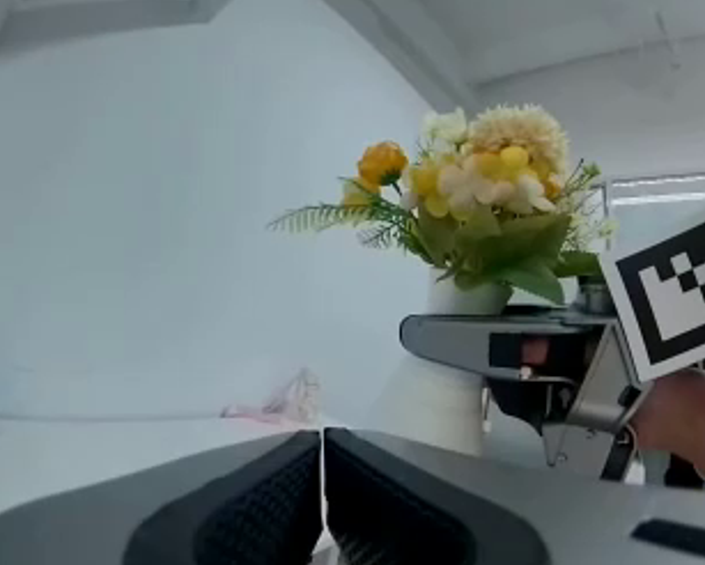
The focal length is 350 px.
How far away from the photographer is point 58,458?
483 millimetres

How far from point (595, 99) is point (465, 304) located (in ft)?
7.364

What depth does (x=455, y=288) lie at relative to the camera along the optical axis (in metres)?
0.217

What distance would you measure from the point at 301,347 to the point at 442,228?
2.926 ft

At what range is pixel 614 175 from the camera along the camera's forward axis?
5.651 feet

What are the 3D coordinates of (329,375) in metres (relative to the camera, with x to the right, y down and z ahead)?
(-0.074, 0.315, 1.158)

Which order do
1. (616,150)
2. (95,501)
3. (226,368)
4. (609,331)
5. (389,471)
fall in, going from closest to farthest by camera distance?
(95,501) < (389,471) < (609,331) < (226,368) < (616,150)

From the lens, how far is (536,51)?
1708 mm

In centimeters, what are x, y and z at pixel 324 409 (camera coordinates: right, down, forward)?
(-8.9, 44.1, 116.7)

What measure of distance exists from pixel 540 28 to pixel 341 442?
2471 millimetres

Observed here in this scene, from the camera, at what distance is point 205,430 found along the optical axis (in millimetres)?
801

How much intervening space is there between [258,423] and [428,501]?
3.229 ft

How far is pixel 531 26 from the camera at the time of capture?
5.489ft

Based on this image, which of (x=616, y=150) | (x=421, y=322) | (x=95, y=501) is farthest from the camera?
(x=616, y=150)

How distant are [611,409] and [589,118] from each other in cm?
223.7

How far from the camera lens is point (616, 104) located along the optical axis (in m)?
1.610

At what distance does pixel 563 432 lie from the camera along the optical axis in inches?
6.68

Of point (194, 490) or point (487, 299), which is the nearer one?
point (194, 490)

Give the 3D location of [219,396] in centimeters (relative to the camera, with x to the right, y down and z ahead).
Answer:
(-35.0, 31.1, 87.1)

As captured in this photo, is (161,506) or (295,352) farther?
(295,352)

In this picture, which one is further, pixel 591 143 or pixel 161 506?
pixel 591 143

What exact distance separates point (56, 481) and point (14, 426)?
179 millimetres

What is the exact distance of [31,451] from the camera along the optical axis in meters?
0.461
